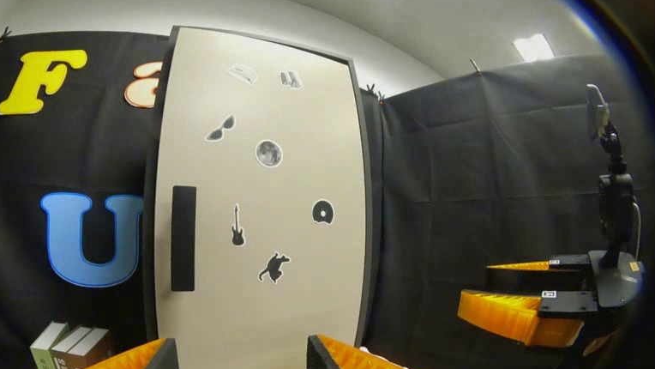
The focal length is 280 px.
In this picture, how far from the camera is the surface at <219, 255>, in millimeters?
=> 349 mm.
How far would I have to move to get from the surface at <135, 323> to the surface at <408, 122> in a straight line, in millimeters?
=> 1455 mm.
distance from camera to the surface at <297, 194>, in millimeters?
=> 433 mm.
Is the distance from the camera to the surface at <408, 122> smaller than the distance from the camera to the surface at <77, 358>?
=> No.
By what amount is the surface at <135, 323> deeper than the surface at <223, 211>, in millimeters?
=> 187 mm.
